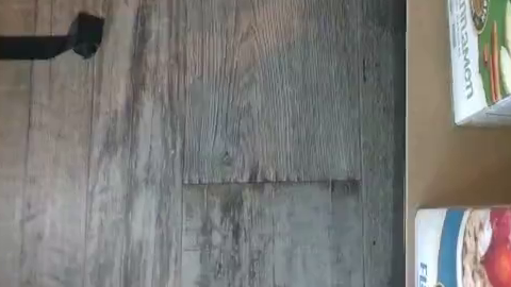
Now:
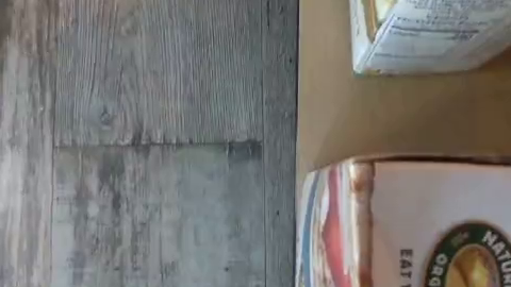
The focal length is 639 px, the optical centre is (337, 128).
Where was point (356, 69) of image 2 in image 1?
[457, 122]
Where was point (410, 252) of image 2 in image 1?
out of view
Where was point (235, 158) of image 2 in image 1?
[337, 195]
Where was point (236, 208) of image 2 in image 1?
[339, 239]
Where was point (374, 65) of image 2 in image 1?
[478, 120]
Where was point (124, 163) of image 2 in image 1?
[242, 198]
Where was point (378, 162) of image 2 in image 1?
out of view
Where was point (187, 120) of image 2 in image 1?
[296, 161]
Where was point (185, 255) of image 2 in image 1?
[295, 279]
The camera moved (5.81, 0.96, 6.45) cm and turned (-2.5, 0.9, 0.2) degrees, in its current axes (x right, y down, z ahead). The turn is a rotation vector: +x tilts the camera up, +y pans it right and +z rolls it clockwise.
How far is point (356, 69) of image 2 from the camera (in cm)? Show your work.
Same point in image 1: (457, 122)
Lens distortion: small
Without the rotation = (457, 122) rotated by (2.5, -0.9, -0.2) degrees = (447, 94)
Shift in x = 447 − 356 = 91 px
Pixels from centre = 447 − 337 = 110 px
Depth = (focal length × move right − pixels from centre × move ahead) ÷ shift = (639 × 5.81 − 110 × 6.45) ÷ 91 = (3712.59 − 709.5) ÷ 91 = 3003.09 ÷ 91 = 33.0 cm
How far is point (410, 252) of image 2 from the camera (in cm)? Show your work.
Same point in image 1: out of view, so can't triangulate
Estimated depth ≈ 13.5 cm
